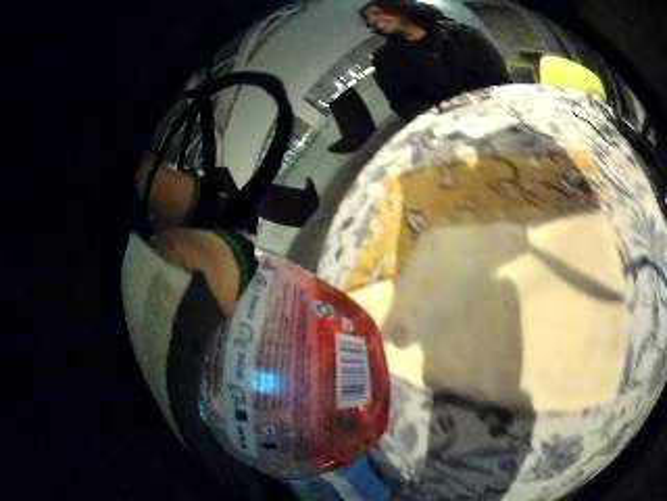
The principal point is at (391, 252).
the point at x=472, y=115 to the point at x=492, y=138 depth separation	50 millimeters
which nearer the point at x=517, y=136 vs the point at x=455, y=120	The point at x=517, y=136
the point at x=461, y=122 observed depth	259 millimeters
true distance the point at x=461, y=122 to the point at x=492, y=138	107 millimeters
